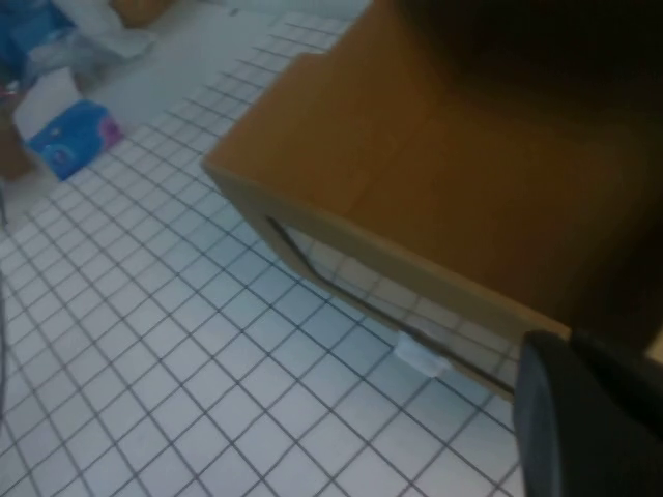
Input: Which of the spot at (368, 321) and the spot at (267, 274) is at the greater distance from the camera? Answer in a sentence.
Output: Comparing how far the spot at (368, 321) and the spot at (267, 274) are from the camera, the farther is the spot at (267, 274).
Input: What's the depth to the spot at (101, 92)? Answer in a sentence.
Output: The range from the camera to the spot at (101, 92) is 124.7 centimeters.
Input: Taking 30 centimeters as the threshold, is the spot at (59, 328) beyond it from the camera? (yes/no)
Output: yes
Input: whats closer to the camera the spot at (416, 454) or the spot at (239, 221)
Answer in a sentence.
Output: Looking at the spot at (416, 454) and the spot at (239, 221), what sits nearer the lens is the spot at (416, 454).
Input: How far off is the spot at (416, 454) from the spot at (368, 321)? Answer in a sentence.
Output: The spot at (368, 321) and the spot at (416, 454) are 14.8 centimeters apart.
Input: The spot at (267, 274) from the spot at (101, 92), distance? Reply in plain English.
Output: Straight-line distance, the spot at (267, 274) to the spot at (101, 92): 74.9 centimeters.
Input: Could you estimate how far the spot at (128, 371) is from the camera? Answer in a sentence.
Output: In this image, the depth of the spot at (128, 371) is roughly 65.9 centimeters.
